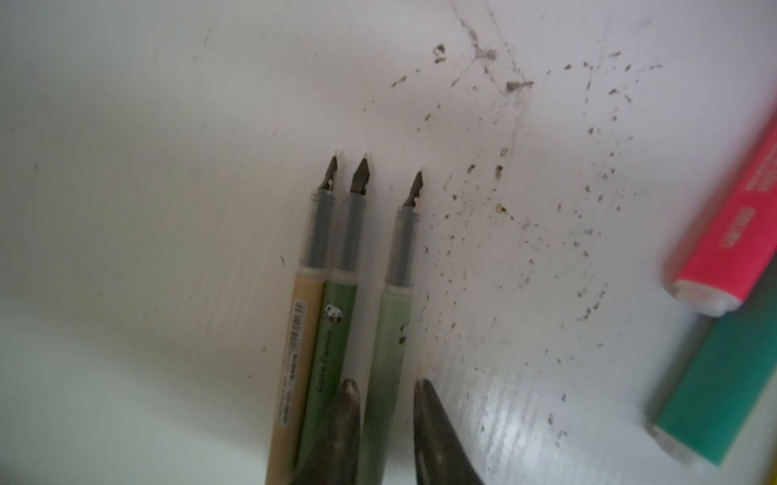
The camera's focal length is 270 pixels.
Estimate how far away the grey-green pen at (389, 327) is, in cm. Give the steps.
Real span: about 1.1 cm
Edge pixels: (377, 326), (407, 330)
Apparent span = sqrt((407 - 377)^2 + (330 - 326)^2) = 30 px
Distance = focal length * real span / apparent span = 270 * 1.1 / 30 = 9.9 cm
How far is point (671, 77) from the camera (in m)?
0.101
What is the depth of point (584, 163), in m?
0.102
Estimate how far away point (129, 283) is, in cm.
11.0
